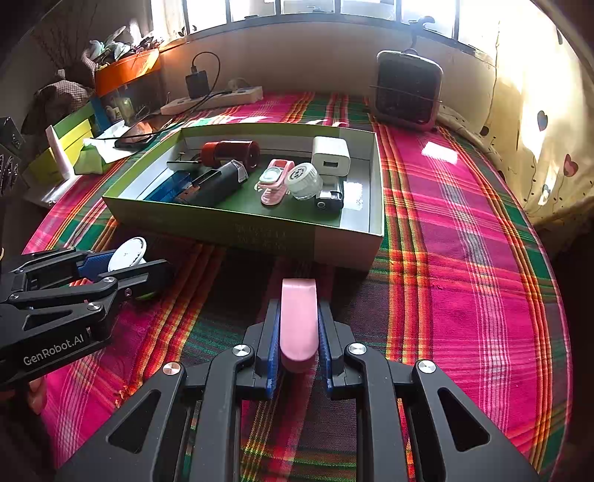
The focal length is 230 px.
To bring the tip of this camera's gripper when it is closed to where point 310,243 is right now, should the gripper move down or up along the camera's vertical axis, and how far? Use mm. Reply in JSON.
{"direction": "up", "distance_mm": 40}

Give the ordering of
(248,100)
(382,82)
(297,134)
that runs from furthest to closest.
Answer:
(248,100) → (382,82) → (297,134)

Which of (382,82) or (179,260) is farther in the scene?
(382,82)

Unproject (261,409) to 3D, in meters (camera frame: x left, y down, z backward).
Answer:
(0.017, 0.082, -0.095)

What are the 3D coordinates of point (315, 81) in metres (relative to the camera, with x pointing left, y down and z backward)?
(-0.047, -0.407, -0.446)

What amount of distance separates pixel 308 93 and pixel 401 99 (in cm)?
25.3

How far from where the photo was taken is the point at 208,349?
11.5 cm

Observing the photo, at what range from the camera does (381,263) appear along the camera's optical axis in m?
0.148

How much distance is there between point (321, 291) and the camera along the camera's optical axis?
13.7cm

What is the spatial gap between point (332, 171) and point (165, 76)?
2.336 feet

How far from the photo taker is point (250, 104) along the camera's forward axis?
401mm

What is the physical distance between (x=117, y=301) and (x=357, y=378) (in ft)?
0.375

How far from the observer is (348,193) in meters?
0.193

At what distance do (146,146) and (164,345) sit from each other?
0.352m

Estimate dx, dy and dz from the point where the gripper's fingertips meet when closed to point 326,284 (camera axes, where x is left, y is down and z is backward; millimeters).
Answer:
(-18, -14, -11)

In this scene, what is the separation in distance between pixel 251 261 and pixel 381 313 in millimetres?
90

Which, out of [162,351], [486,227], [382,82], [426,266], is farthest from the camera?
[382,82]

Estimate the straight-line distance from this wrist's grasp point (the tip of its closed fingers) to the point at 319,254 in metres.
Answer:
0.038

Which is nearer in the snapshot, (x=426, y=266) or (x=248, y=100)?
(x=426, y=266)

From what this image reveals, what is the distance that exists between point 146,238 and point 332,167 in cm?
17.4

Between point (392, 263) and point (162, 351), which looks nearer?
point (162, 351)

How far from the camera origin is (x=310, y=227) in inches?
4.93

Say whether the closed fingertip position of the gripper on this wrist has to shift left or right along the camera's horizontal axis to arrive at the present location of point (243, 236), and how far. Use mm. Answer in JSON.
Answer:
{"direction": "left", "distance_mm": 35}

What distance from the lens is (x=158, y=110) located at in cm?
51.9

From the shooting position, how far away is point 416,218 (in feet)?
0.575

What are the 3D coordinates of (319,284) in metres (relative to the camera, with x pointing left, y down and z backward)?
(-0.015, 0.022, -0.141)

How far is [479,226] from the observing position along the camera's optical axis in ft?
0.556
